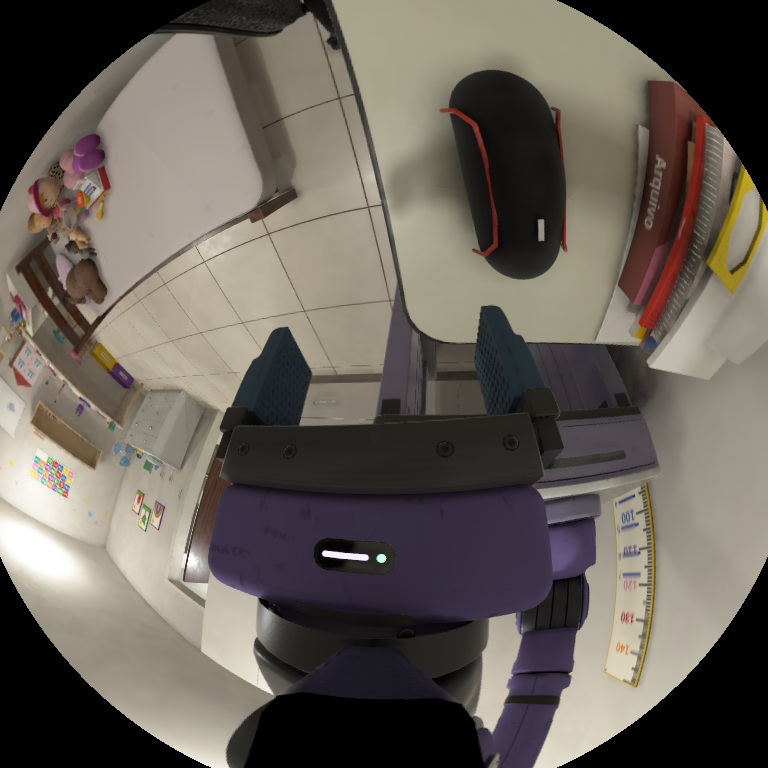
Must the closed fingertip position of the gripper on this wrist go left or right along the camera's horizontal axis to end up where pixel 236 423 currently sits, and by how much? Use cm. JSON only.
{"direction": "left", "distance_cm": 5.7}

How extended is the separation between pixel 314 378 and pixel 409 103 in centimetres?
170.3

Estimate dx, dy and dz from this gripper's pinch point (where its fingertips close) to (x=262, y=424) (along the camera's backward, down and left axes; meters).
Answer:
(0.032, 0.039, 0.052)

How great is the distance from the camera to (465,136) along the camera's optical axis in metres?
0.114

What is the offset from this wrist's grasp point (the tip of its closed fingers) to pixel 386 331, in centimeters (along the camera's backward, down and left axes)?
(-121.8, -26.1, -1.3)

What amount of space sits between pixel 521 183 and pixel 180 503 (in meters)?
3.164

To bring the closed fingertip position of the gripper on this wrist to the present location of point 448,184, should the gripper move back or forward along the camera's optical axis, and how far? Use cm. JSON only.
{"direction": "forward", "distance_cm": 6.1}

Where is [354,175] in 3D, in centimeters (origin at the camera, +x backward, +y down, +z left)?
(-70.9, -76.7, 10.8)

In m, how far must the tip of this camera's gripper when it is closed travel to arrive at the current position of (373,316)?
1.190

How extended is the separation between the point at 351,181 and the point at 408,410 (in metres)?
0.855

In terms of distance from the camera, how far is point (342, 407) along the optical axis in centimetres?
151.8

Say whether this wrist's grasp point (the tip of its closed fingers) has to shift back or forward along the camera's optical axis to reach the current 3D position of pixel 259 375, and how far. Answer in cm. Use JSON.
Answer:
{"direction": "back", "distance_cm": 2.9}

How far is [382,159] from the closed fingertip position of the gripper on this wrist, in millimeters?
200

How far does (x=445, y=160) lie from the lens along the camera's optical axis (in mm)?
170

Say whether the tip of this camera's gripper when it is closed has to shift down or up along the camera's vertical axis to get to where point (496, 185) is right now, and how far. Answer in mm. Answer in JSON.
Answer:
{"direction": "up", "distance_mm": 117}

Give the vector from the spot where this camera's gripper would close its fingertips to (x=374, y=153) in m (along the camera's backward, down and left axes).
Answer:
(-0.043, -0.200, 0.010)

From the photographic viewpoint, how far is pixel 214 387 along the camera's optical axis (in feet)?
6.974

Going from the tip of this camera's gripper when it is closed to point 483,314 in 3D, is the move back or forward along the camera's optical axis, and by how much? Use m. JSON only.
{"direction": "back", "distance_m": 0.024}

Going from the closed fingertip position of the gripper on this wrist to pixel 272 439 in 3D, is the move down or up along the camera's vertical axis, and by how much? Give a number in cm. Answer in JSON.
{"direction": "down", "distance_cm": 3.9}

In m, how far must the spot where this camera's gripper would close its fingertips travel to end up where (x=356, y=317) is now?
1.214
